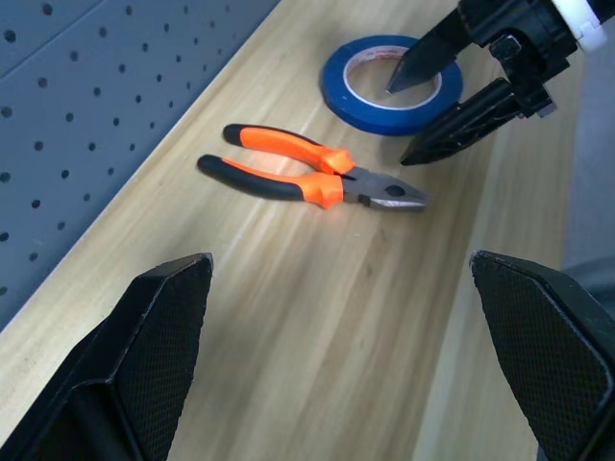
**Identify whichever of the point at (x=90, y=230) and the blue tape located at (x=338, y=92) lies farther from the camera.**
The blue tape located at (x=338, y=92)

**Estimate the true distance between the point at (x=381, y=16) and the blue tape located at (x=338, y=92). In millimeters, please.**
Roughly 127 millimeters

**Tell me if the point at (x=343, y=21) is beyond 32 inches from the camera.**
Nope

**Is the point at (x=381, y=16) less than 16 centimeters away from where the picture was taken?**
Nope

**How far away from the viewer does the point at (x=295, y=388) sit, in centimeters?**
Roughly 19.8 centimeters

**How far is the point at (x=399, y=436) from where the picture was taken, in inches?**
Roughly 7.3 inches

